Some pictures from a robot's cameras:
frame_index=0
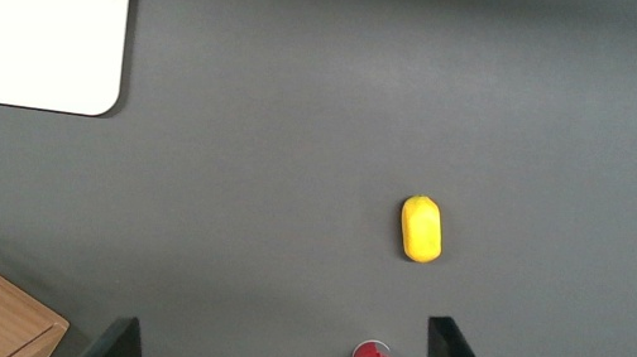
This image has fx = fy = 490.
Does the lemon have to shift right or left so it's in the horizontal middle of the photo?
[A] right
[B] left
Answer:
B
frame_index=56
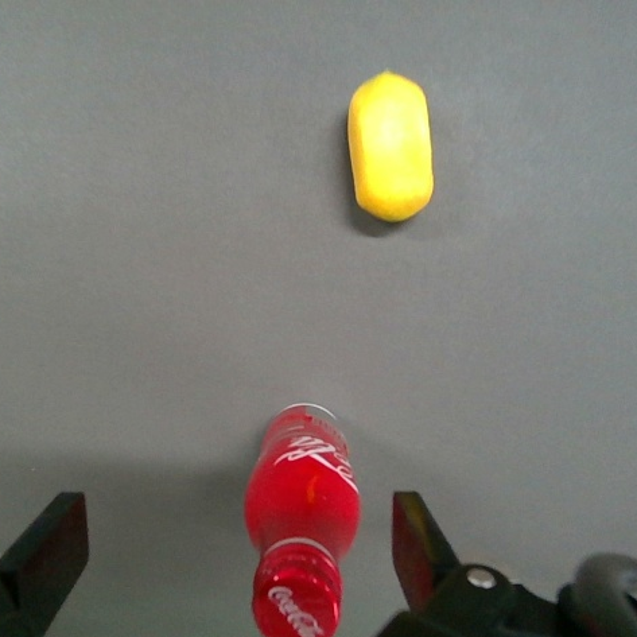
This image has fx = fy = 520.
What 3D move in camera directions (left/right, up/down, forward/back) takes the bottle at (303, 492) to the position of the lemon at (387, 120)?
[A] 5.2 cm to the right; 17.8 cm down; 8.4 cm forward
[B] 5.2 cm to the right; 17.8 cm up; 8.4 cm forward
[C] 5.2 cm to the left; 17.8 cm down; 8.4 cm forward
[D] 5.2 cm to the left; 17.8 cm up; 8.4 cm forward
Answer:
B
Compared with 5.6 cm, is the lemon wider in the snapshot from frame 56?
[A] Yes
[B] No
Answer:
B
